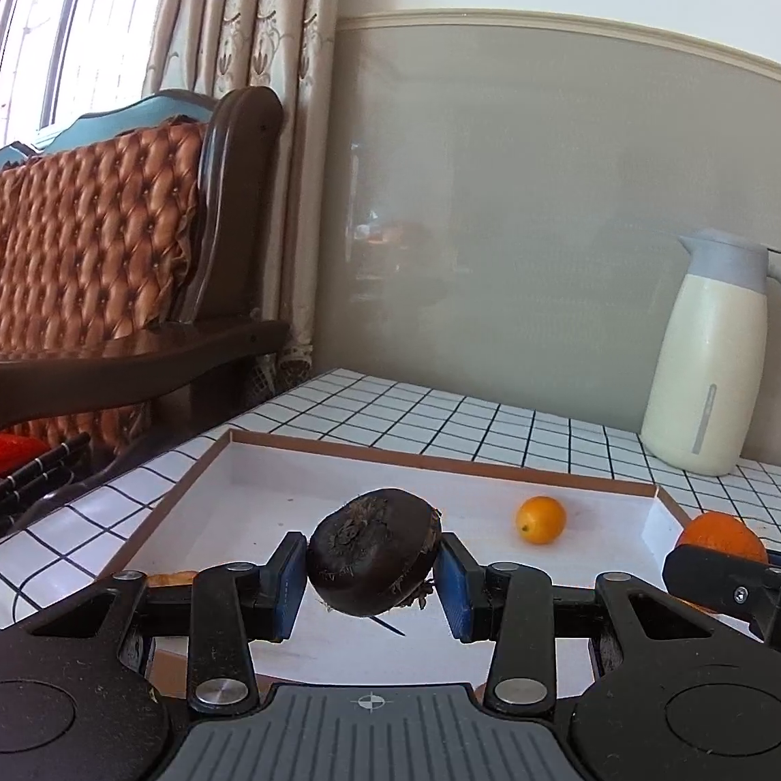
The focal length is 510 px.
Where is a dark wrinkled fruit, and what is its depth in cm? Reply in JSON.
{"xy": [373, 552], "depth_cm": 12.7}
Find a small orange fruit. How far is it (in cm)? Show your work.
Position in the image: (540, 518)
Endpoints: (541, 495), (541, 544)
Size in the image = 544 − 495 = 49 px
Real size ≈ 3.3 cm
Distance = focal length × real size ÷ size in the image = 510 × 3.3 ÷ 49 = 34.3 cm
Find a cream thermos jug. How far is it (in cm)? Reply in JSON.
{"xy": [707, 379], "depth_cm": 46.1}
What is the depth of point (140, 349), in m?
0.456
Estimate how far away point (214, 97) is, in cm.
63.2
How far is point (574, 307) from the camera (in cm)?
62.4
